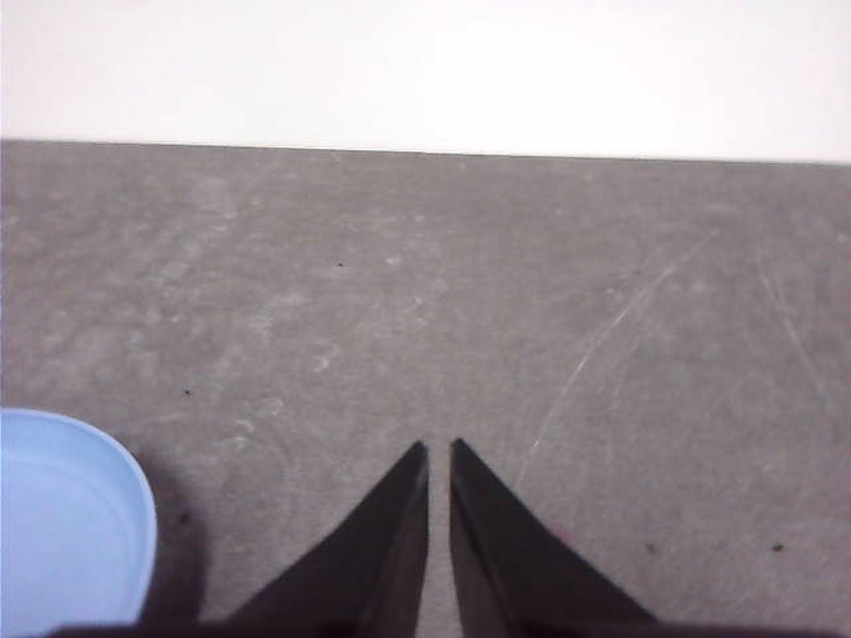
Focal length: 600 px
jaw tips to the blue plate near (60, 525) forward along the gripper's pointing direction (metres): 0.098
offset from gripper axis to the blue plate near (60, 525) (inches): left 6.2, down 3.9
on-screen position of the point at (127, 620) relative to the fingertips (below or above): below
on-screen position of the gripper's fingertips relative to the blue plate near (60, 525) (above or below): above
